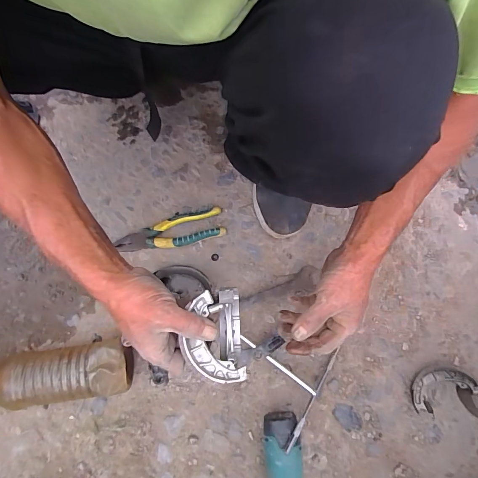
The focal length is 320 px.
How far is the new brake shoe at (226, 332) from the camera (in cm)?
35.0
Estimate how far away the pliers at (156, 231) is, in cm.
55.1
